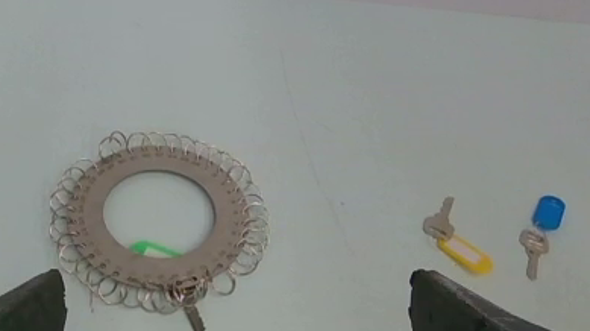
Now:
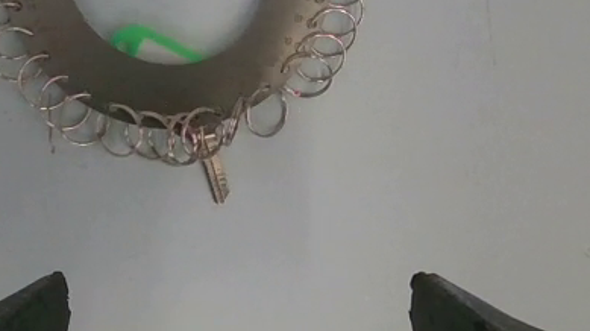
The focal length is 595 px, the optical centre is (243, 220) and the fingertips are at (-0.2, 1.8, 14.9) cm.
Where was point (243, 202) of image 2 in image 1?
out of view
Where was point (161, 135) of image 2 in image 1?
[159, 296]
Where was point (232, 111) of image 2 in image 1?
[203, 276]
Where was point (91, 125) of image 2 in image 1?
[117, 294]
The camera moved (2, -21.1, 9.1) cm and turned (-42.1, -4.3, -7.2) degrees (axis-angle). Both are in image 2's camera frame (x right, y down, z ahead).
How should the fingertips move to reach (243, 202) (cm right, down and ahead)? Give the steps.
Match in image 1: out of view, so can't triangulate
Depth by eye ≈ 27.0 cm
Right of the camera = (x - centre x) × depth / focal length = (243 - 243) × 27.0 / 595 = 0.0 cm
Down from the camera = (y - centre y) × depth / focal length = (202 - 220) × 27.0 / 595 = -0.8 cm
Offset = (right, down, depth) - fingertips = (0.0, -0.8, 27.0) - (-0.2, 1.8, 14.9) = (0.2, -2.6, 12.1) cm
Between the fingers? no
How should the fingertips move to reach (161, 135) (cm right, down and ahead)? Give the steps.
Match in image 1: (159, 296)
Lens distortion: small
Corrected for the turn = (159, 296) rotated by (42.1, 4.3, 7.2) degrees = (215, -203)
Parallax in y = -203 - 135 = -338 px
Pixels from centre = -203 - 220 = -423 px
Depth = (focal length × move down - pixels from centre × move ahead) / parallax = (595 × (-21.1) - (-423) × 9.1) / (-338) = (-12554.5 - (-3849.3)) / (-338) = -8705.2 / (-338) = 25.8 cm
Right of the camera = (x - centre x) × depth / focal length = (161 - 243) × 25.8 / 595 = -3.6 cm
Down from the camera = (y - centre y) × depth / focal length = (135 - 220) × 25.8 / 595 = -3.7 cm
Offset = (right, down, depth) - fingertips = (-3.6, -3.7, 25.8) - (-0.2, 1.8, 14.9) = (-3.4, -5.5, 10.9) cm
Between the fingers? no
